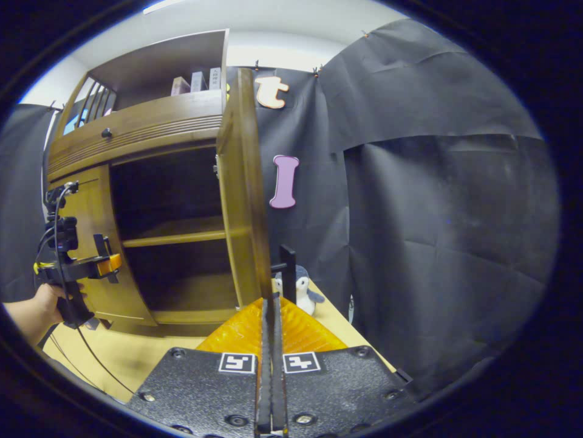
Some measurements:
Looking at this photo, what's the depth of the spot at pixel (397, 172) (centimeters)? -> 58 cm
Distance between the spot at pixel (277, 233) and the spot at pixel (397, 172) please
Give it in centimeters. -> 68 cm
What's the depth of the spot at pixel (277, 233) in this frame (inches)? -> 40 in
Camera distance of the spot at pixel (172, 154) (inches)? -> 14 in
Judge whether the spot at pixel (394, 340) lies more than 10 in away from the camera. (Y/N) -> Y
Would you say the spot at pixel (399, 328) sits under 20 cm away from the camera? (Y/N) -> N
